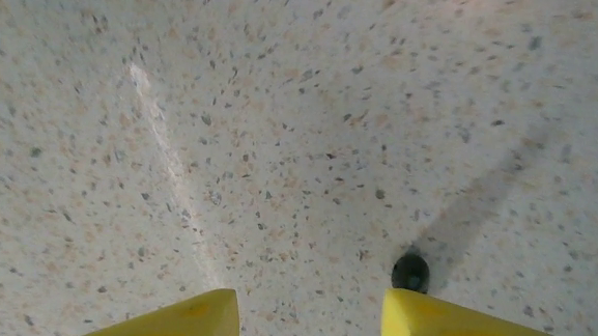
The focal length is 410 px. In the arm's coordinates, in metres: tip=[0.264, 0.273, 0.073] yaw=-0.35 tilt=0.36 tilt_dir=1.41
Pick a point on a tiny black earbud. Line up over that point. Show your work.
Tiny black earbud: pixel (410, 270)
Spot straight below the gripper: (320, 231)
Gap right in the picture ≈ 0.032 m
Gap up in the picture ≈ -0.013 m
Picture right, in the arm's axes = (cos(yaw), sin(yaw)) = (cos(-0.35), sin(-0.35)) = (0.939, -0.343)
Picture up, in the arm's axes = (-sin(yaw), cos(yaw)) = (0.343, 0.939)
Move = gap right × picture right + gap up × picture up = 0.032 × (0.939, -0.343) + (-0.013) × (0.343, 0.939) = (0.026, -0.023) m
Goal = tip + move = (0.264, 0.273) + (0.026, -0.023) = (0.290, 0.250) m
Length of the move = √(0.026² + (-0.023)²) = 0.035 m
Lined up to begin with (within 0.02 m)? 0.035 ≥ 0.02, so no
